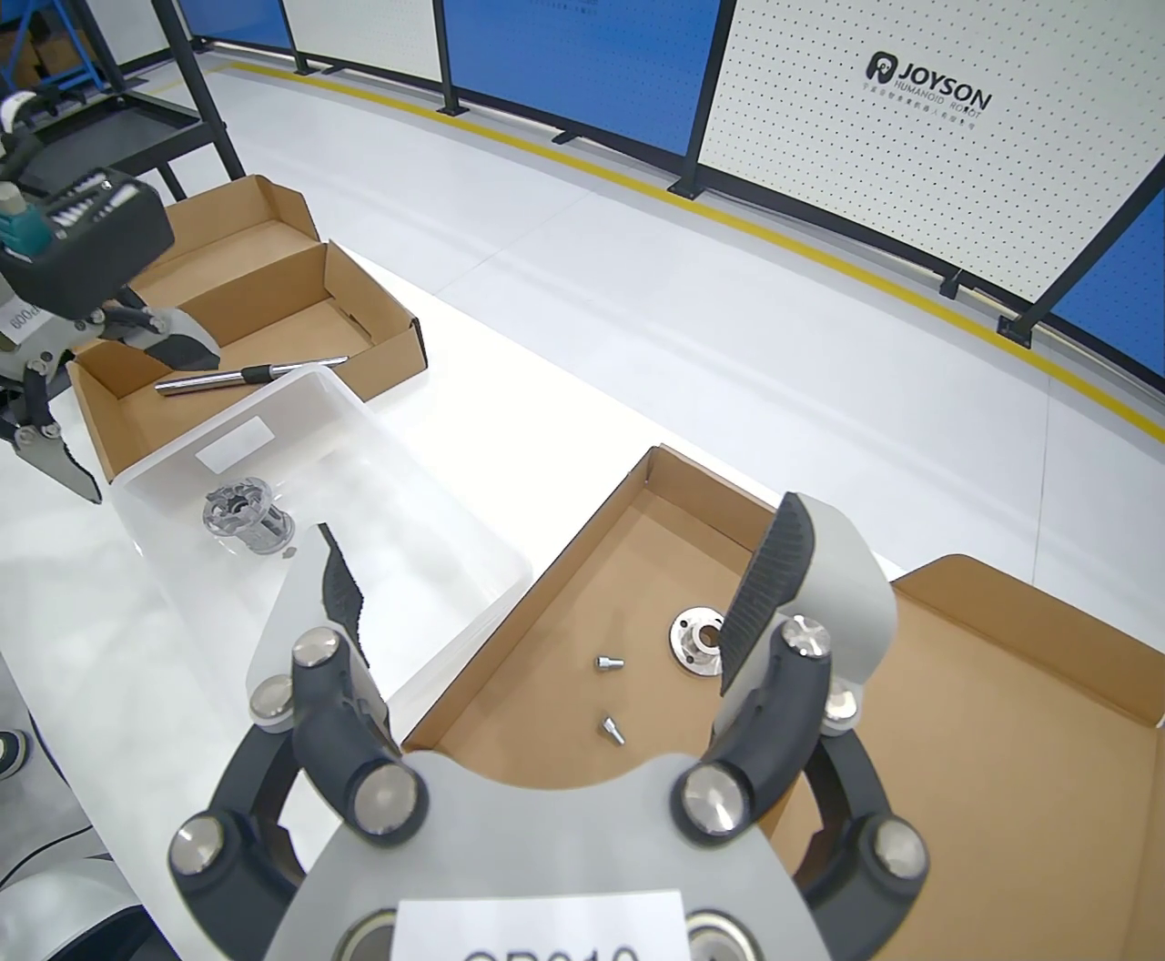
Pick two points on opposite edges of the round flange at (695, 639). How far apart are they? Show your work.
Physical size ~ 5.0 cm
Endpoints: (695, 607), (695, 673)
Apparent size = 673 - 607 = 66 px
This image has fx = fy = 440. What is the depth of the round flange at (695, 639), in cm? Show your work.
Depth = focal length * physical size / apparent size = 440 * 5.0 / 66 = 33.3 cm
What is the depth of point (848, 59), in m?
1.126
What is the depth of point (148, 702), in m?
0.320
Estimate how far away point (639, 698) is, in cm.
33.2
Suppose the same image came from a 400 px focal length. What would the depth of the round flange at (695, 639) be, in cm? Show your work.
Depth = focal length * physical size / apparent size = 400 * 5.0 / 66 = 30.3 cm
